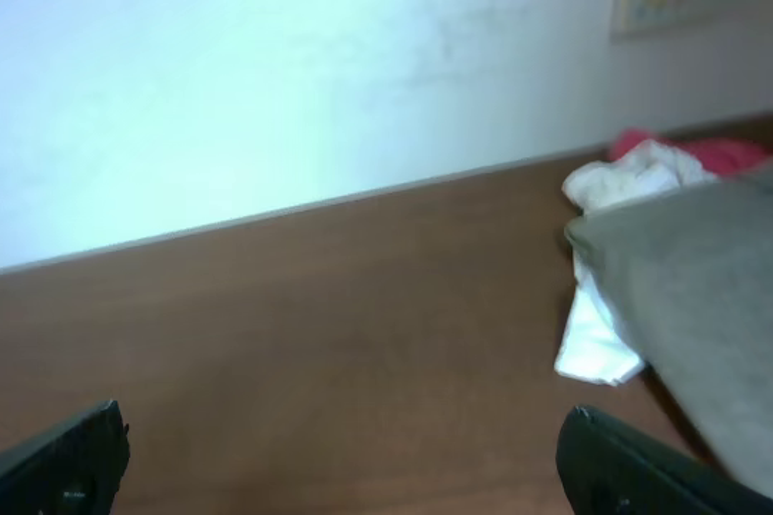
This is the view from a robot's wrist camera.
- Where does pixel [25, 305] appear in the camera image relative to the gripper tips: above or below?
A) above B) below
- A)
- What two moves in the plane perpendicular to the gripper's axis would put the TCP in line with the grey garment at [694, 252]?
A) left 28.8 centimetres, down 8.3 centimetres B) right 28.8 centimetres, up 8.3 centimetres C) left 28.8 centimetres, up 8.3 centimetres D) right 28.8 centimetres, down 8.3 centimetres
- D)
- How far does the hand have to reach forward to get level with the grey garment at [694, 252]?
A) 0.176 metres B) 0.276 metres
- B)
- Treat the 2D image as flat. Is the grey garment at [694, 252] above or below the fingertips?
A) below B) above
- B)
